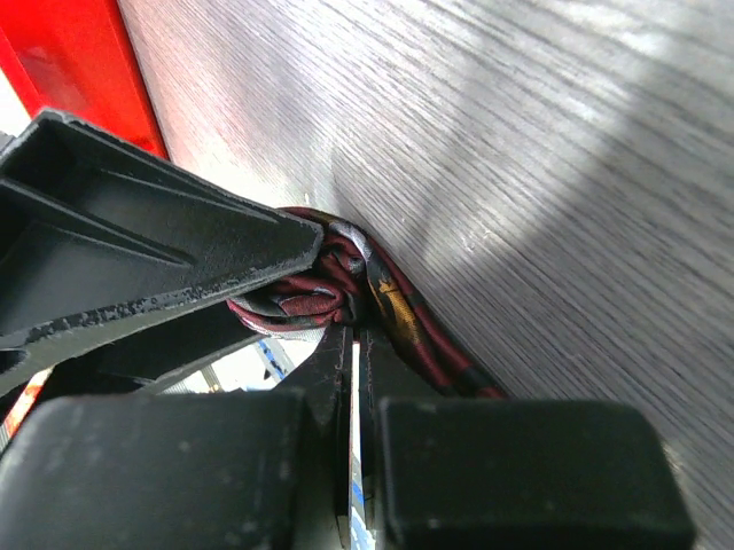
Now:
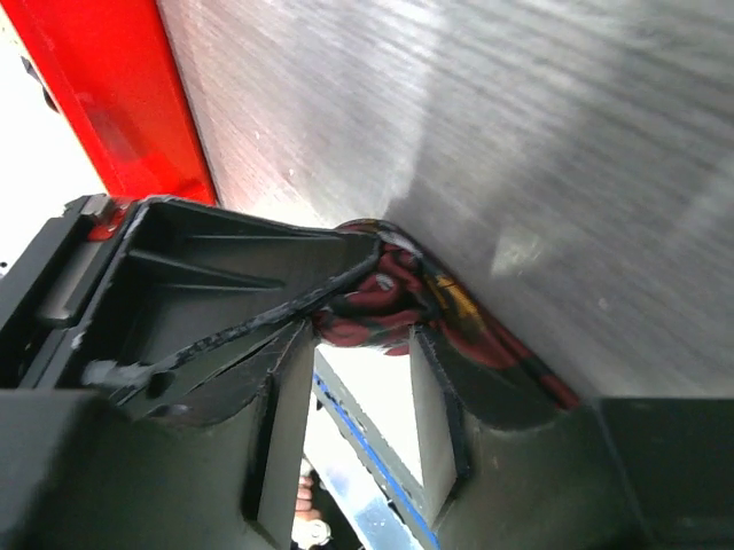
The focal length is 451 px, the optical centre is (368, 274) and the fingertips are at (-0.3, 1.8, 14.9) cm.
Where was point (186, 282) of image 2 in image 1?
[75, 230]
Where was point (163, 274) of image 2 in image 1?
[45, 214]
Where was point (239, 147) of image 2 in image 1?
[179, 101]
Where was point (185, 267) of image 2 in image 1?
[73, 215]
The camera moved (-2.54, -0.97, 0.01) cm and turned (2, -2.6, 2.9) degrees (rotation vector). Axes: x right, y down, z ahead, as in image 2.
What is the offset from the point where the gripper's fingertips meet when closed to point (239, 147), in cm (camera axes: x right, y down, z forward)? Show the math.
Same point in image 1: (179, 101)
Lens distortion: small
Without the rotation = (179, 101) rotated by (-2, 2.6, -2.9) degrees = (197, 131)
Shift in x = 197 - 239 = -42 px
Pixels from centre = 197 - 368 = -171 px
Depth = (focal length * move right - pixels from centre * move ahead) / shift = (451 * (-2.54) - (-171) * 0.01) / (-42) = (-1145.54 - (-1.71)) / (-42) = -1143.83 / (-42) = 27.2 cm
Right of the camera = (x - centre x) * depth / focal length = (239 - 368) * 27.2 / 451 = -7.8 cm
Down from the camera = (y - centre y) * depth / focal length = (147 - 274) * 27.2 / 451 = -7.7 cm
Offset = (right, down, depth) - fingertips = (-7.8, -7.7, 27.2) - (-0.3, 1.8, 14.9) = (-7.5, -9.5, 12.3) cm
If I closed now, would that point be between the fingertips? no
